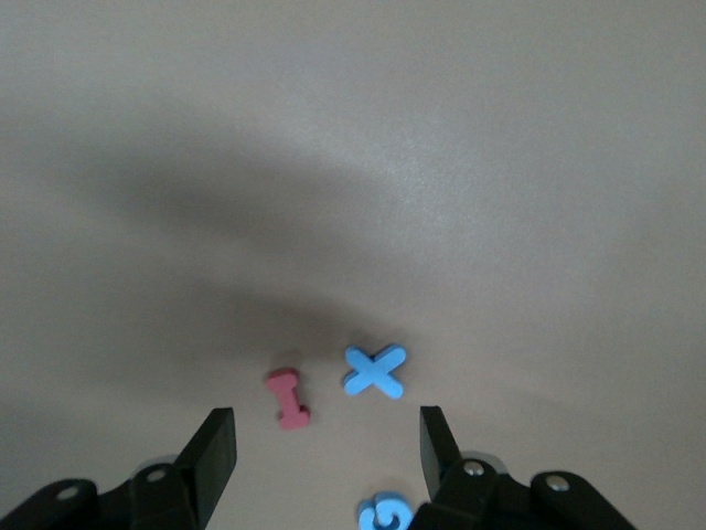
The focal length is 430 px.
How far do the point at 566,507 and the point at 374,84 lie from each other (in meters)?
0.184

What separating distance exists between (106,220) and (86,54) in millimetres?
76

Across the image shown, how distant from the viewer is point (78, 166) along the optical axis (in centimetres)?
20.2

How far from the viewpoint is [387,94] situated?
20.7 centimetres

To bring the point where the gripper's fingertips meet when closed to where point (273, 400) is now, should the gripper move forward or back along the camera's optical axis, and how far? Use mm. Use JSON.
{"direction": "forward", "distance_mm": 68}

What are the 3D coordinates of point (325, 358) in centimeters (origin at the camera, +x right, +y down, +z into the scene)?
(-1.6, 4.9, 23.0)

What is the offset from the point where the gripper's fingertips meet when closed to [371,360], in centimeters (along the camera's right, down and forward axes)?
(1.9, -1.0, 6.2)

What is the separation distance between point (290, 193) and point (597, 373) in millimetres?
200

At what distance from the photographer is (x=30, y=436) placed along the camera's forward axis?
0.225 metres

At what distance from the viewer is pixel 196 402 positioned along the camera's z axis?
22.9cm

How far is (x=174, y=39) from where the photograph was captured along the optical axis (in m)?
0.195

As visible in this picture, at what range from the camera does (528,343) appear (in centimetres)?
23.7

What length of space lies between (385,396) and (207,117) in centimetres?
17.1

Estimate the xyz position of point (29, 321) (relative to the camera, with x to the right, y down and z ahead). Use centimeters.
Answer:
(-16.5, 2.8, 21.3)

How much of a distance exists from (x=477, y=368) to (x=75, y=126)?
23.7 centimetres

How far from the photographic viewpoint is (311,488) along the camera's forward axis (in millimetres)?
244

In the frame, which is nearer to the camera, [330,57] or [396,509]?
[330,57]

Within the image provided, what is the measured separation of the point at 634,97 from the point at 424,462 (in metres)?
0.207

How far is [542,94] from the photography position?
0.697 feet

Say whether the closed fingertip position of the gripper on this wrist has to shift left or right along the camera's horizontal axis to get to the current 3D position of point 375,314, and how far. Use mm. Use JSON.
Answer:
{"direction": "right", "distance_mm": 22}

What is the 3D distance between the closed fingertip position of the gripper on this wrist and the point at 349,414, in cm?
7.7

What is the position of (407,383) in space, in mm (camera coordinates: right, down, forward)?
(29, 65, 236)

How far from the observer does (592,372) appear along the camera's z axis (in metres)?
0.244

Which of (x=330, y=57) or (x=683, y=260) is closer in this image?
(x=330, y=57)
